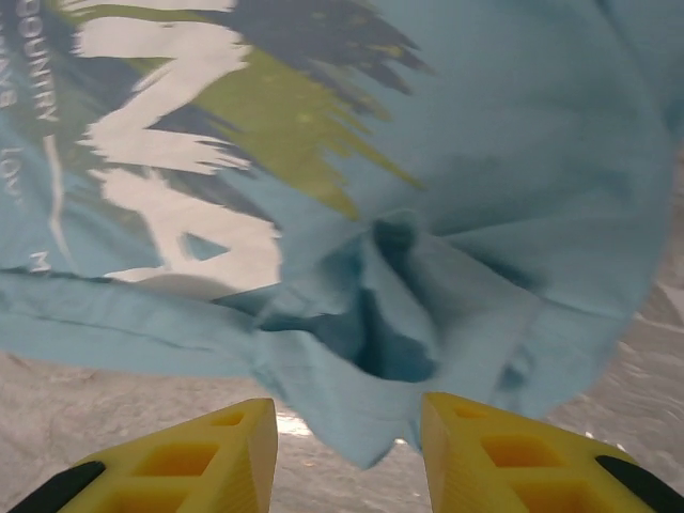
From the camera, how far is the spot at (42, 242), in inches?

The camera is 9.8 inches from the spot at (42, 242).

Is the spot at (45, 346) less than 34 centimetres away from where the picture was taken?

yes

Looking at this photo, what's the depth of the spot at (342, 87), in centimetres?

Looks like 19.0 centimetres.

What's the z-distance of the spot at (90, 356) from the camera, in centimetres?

23.3 centimetres, roughly.

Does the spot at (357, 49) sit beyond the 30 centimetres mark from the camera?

no

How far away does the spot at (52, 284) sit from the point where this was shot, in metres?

Roughly 0.245 metres.

